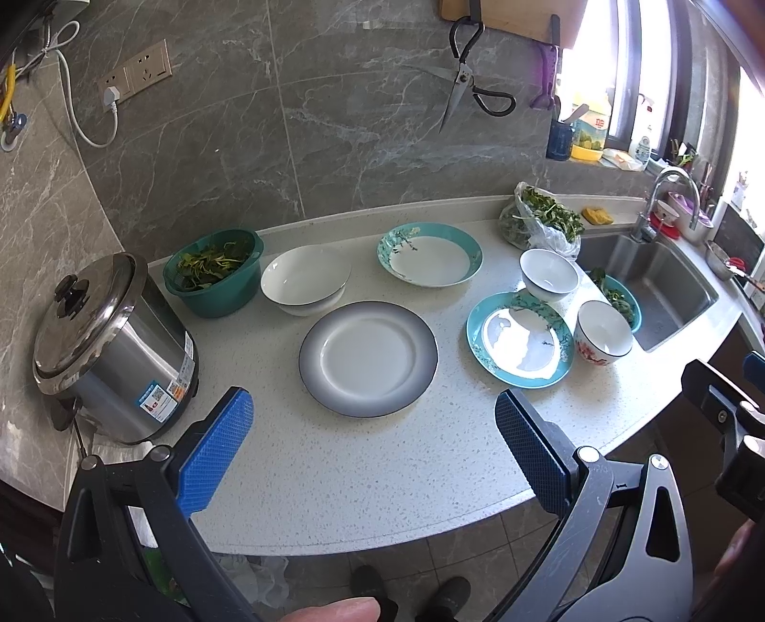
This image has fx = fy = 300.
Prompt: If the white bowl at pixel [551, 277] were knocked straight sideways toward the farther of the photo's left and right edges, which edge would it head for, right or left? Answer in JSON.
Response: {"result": "left"}

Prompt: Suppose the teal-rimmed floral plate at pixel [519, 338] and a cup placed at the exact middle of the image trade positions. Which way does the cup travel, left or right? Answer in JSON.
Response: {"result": "right"}

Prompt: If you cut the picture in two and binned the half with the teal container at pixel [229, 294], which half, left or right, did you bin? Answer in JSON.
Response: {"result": "left"}

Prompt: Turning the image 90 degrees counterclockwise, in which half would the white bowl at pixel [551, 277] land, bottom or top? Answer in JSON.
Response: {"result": "top"}

